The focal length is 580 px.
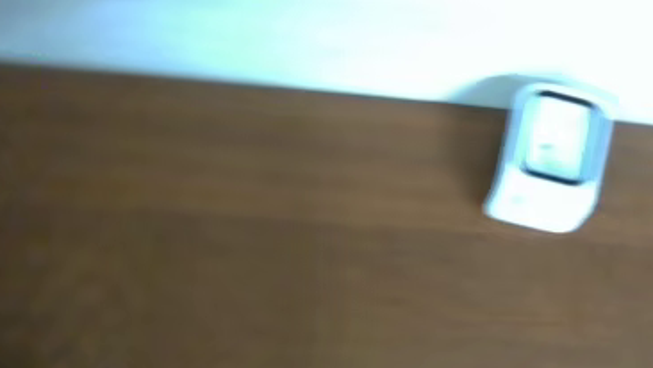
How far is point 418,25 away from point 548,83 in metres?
0.157

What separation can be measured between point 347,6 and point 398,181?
18.1 centimetres

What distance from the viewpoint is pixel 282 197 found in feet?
1.909

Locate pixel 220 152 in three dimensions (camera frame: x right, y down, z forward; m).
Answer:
(-0.105, -0.031, 0.601)

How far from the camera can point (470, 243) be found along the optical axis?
565mm

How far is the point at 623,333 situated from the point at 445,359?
180 millimetres

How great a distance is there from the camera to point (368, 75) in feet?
1.974

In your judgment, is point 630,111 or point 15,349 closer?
point 15,349

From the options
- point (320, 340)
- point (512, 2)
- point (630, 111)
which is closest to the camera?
point (512, 2)

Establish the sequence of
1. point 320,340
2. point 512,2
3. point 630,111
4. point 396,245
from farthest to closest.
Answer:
point 630,111
point 396,245
point 320,340
point 512,2

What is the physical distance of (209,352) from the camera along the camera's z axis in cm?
51.9

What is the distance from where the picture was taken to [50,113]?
61.4cm

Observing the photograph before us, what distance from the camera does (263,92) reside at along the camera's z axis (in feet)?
2.071

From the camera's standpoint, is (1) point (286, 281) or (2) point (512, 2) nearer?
(2) point (512, 2)

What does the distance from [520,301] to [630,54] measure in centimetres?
25.9

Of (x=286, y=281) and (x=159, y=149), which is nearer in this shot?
(x=286, y=281)

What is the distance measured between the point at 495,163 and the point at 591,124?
4.31 inches

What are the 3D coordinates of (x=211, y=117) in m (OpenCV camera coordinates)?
(-0.117, -0.069, 0.618)

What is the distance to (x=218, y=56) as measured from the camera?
23.50 inches

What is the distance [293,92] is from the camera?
24.90 inches

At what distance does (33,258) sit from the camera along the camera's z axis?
552 millimetres

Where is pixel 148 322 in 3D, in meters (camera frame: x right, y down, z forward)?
(-0.155, 0.123, 0.529)

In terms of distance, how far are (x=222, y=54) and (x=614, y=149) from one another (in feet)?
1.418
